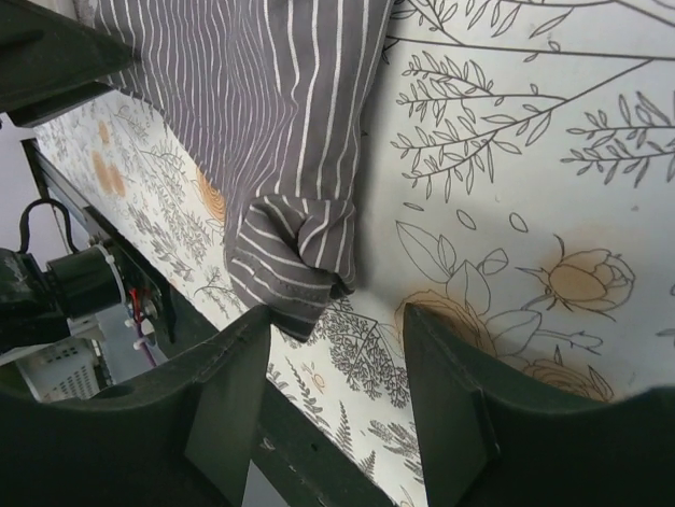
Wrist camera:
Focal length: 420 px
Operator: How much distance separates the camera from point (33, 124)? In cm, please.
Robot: 24.1 cm.
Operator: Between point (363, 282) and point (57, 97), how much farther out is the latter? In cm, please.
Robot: 6.7 cm.
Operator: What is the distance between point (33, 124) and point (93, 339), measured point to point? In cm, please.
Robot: 62.0 cm.
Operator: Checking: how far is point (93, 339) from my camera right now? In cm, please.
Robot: 75.4 cm.
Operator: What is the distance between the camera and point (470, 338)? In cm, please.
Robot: 13.6 cm.
